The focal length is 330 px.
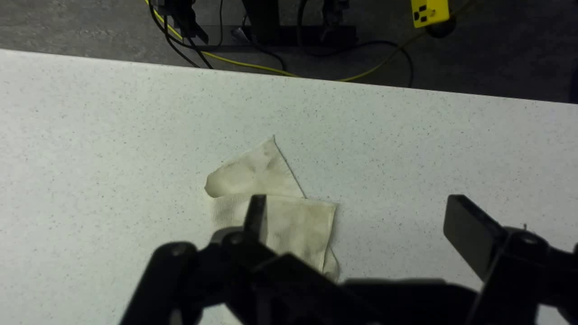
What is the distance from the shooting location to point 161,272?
0.319 ft

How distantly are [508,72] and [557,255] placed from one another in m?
1.466

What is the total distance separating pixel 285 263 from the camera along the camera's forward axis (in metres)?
0.095

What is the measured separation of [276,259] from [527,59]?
1.578 meters

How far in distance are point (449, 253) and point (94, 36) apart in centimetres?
148.2

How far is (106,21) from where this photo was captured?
52.20 inches

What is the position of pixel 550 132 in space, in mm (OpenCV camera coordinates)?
(327, -40, 417)

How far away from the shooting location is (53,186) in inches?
16.55

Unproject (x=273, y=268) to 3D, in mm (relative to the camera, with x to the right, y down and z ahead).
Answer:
(-5, 29, 93)

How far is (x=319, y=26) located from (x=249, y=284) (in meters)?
1.241

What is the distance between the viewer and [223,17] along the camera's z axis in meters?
1.265

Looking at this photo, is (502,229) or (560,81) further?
(560,81)

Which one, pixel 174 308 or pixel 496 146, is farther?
pixel 496 146

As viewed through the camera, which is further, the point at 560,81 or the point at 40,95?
the point at 560,81

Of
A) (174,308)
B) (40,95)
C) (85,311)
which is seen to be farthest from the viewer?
(85,311)

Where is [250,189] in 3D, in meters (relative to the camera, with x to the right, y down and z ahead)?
(-0.050, 0.032, 0.421)

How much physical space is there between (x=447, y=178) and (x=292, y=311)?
39.8 cm

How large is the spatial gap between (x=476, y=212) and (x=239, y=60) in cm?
125.8

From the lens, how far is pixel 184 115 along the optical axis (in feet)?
1.350

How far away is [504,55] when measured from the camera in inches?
50.92

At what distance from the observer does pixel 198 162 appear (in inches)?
16.51

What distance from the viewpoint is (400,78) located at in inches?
51.37

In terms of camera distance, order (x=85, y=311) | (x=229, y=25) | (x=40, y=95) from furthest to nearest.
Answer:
1. (x=229, y=25)
2. (x=85, y=311)
3. (x=40, y=95)
